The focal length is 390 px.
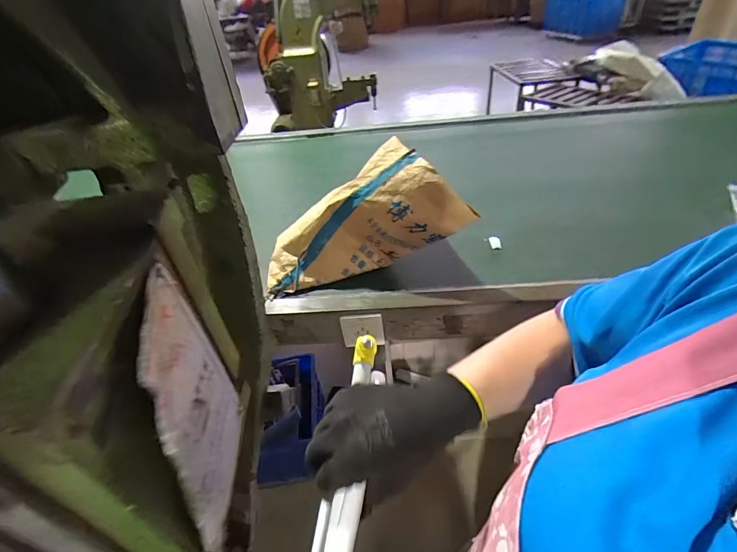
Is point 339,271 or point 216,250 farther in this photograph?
point 339,271

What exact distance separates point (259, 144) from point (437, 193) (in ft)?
3.03

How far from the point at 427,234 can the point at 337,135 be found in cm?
100.2

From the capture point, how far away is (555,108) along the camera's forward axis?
2.47 metres

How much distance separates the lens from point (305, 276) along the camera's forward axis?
2.907ft

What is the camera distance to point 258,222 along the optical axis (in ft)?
4.34

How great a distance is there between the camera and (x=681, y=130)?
4.609 feet

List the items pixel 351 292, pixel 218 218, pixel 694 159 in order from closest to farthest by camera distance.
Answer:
pixel 218 218 < pixel 351 292 < pixel 694 159

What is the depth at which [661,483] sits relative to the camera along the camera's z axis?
0.562ft

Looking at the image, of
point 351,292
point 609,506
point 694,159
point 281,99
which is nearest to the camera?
point 609,506

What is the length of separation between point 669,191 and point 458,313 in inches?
44.65

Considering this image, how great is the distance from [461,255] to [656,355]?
0.74m

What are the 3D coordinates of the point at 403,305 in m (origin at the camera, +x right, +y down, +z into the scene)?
(0.071, 0.062, 0.804)

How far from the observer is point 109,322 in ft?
0.38

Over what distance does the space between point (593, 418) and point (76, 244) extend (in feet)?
0.83

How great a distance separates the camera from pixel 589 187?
4.666 ft

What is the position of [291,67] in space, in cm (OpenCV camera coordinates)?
(-40.2, -108.5, 204.4)

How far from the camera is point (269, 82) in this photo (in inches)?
86.90

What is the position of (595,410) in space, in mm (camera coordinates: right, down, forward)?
(123, 73, 214)

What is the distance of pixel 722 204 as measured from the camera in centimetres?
133.9

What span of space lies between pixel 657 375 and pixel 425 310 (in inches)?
24.04

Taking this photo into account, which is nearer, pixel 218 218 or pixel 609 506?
pixel 609 506

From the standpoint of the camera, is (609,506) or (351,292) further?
(351,292)
